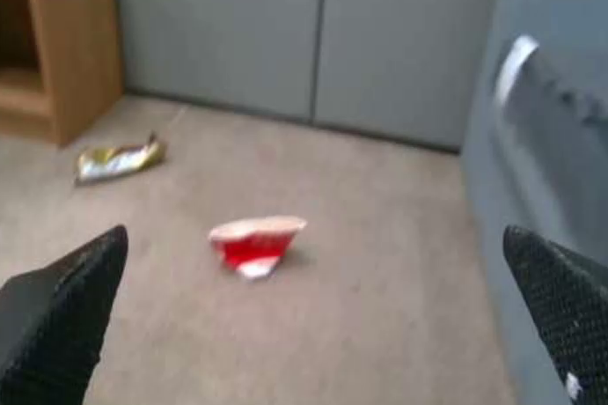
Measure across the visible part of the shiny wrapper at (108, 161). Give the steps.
Actual size ≈ 19.1 cm
Endpoints: (76, 169), (165, 149)
Size in the image = √((165 − 76)² + (169 − 149)²) = 91 px
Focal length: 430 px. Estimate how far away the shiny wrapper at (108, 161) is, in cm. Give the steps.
Distance from the camera = focal length × actual size / size in the image = 430 × 19.1 / 91 = 90.3 cm
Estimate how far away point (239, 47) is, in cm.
113.4
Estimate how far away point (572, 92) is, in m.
0.519
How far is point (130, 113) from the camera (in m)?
1.160
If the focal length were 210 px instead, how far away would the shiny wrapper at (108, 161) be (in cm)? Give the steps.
Distance from the camera = focal length × actual size / size in the image = 210 × 19.1 / 91 = 44.1 cm
